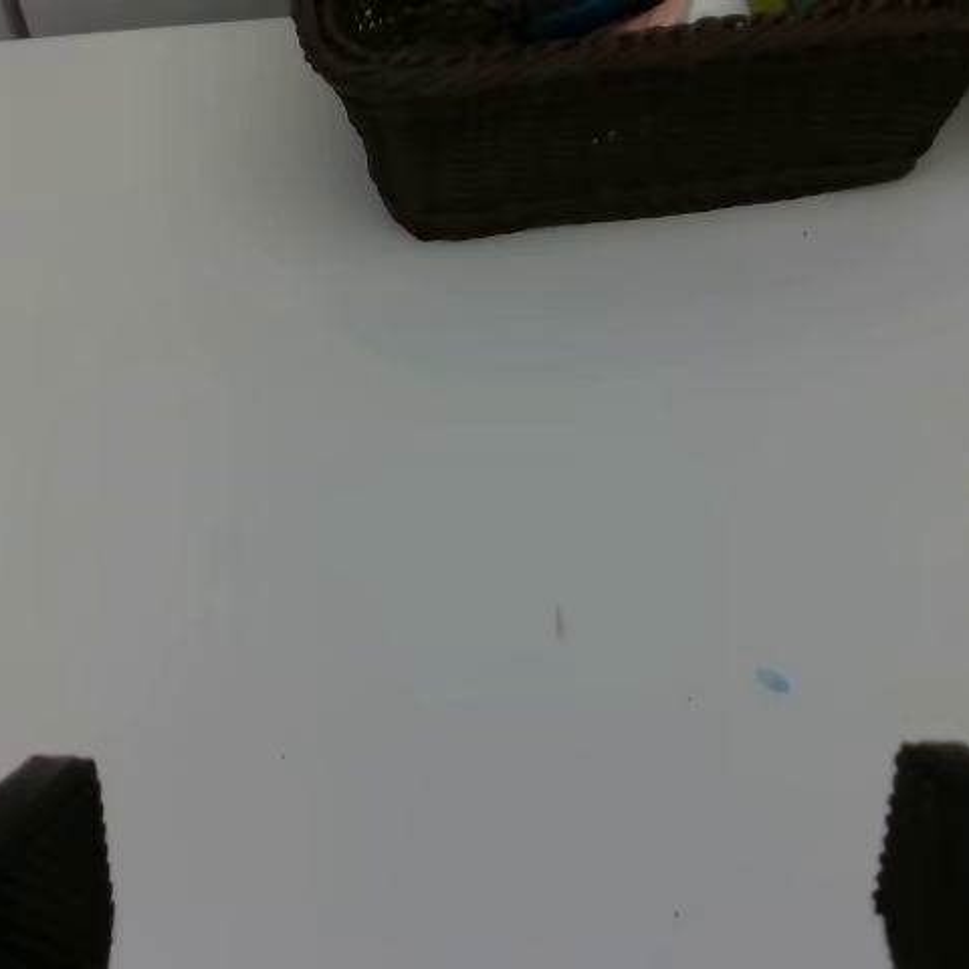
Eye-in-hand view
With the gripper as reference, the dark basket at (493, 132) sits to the right.
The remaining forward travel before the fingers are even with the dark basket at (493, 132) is 384 mm.
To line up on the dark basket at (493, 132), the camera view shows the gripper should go up.
